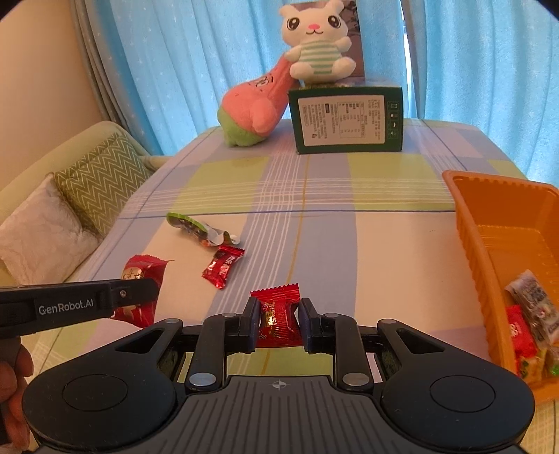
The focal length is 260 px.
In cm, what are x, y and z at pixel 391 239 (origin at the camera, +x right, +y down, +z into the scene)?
(13.6, -0.4, 29.3)

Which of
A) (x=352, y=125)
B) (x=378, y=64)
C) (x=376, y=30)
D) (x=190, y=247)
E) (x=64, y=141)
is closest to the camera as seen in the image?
(x=190, y=247)

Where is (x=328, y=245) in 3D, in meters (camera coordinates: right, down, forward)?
(0.059, 0.004, 0.304)

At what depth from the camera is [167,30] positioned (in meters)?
0.737

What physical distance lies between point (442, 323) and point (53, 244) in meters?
1.226

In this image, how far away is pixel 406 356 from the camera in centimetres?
6.2

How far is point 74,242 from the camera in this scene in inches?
33.97

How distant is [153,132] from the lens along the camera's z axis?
1.229m

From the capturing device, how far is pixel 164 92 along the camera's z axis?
3.300ft

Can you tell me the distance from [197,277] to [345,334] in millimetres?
252

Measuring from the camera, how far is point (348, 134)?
0.438 metres

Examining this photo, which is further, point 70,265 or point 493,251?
point 70,265

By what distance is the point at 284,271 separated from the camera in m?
0.288

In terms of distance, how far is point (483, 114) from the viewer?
1.661 ft

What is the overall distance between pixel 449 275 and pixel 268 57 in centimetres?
83.7

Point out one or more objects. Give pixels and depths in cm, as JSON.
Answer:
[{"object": "orange basket", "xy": [468, 224], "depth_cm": 20.0}, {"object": "table", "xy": [325, 189], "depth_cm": 38.6}, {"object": "green box", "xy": [346, 117], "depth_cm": 41.8}, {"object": "small red candy", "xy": [278, 316], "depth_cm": 13.7}, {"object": "small red sweet", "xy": [224, 267], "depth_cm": 28.7}, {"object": "long green-edged packet", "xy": [201, 231], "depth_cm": 32.2}]

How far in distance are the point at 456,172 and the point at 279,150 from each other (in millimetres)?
349

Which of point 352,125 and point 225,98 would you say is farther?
point 225,98
